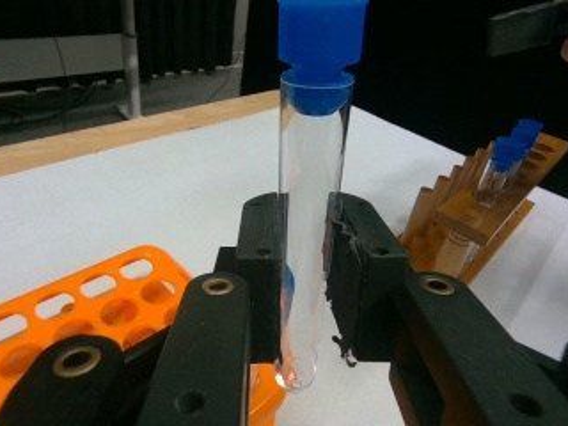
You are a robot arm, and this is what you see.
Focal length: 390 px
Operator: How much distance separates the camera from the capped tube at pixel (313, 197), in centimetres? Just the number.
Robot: 7.3
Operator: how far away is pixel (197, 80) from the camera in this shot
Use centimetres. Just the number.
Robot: 237.7
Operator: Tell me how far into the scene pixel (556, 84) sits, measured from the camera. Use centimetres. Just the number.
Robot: 79.2
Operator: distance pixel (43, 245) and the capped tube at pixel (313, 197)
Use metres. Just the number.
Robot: 0.279
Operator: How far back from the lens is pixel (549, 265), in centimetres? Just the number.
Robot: 36.8
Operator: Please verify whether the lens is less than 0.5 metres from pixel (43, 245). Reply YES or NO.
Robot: YES
